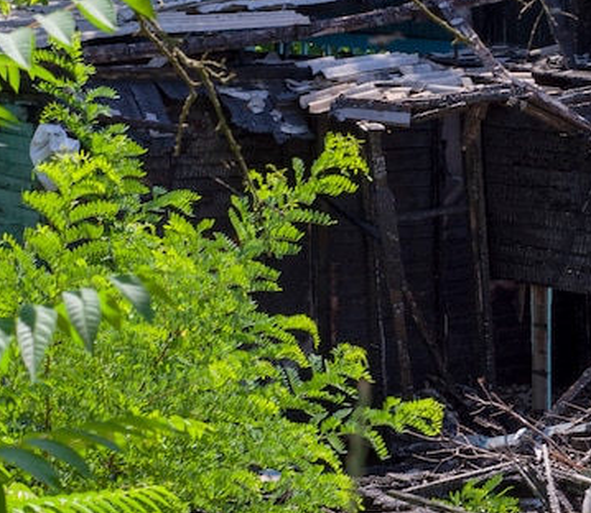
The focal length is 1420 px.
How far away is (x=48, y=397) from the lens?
5.52 meters

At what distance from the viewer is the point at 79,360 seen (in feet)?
18.4

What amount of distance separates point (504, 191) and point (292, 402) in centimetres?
496

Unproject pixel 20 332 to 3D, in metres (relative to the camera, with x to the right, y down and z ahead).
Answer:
(-0.44, 0.12, 2.32)

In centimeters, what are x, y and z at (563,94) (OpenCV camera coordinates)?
(195, -118, 1027)

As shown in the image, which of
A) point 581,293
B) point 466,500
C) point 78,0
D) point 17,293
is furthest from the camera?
point 581,293

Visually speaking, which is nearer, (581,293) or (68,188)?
(68,188)

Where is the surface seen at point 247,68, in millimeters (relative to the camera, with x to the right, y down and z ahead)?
(-331, -1313, 9936)

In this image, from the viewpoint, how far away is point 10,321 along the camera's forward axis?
2.41 meters

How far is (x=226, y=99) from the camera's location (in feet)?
31.7

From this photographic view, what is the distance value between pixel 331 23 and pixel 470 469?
3386 millimetres

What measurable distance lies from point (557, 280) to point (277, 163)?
2.30 meters

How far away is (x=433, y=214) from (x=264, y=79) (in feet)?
5.51

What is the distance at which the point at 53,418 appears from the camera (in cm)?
568

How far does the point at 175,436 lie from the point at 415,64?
220 inches

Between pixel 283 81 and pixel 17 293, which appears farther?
pixel 283 81

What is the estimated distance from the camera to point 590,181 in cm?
1033

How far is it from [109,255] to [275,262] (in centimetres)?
397

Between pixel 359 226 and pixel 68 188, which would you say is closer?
pixel 68 188

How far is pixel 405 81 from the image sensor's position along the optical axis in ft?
32.4

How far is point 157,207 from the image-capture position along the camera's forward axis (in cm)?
638

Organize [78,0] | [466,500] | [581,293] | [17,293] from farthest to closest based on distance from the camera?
[581,293], [466,500], [17,293], [78,0]

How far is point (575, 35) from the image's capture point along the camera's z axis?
12.1 meters
